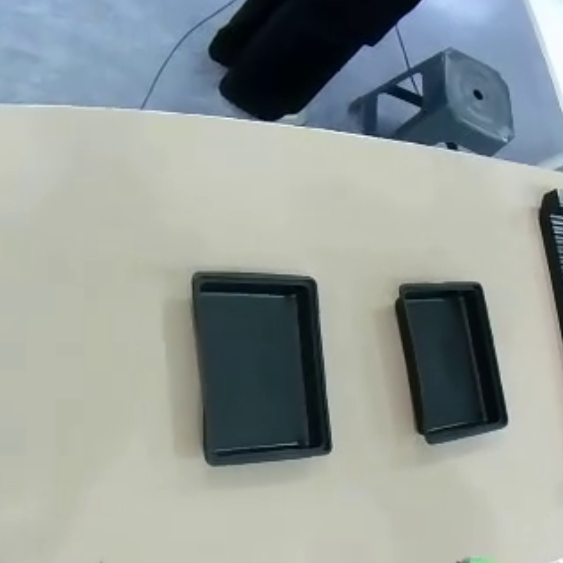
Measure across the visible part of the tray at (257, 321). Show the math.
True size ≈ 13.0 cm
Edge pixels: (201, 370), (323, 360)
Size in pixels = √((323 − 201)² + (370 − 360)²) = 122 px
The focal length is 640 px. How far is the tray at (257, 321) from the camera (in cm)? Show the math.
Distance from the camera = focal length × true size ÷ size in pixels = 640 × 13.0 ÷ 122 = 68.2 cm
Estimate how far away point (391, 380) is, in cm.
74.6
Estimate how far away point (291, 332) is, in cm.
69.0
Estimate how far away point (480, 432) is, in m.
0.762
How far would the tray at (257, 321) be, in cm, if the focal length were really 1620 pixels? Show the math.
Distance from the camera = focal length × true size ÷ size in pixels = 1620 × 13.0 ÷ 122 = 172.6 cm
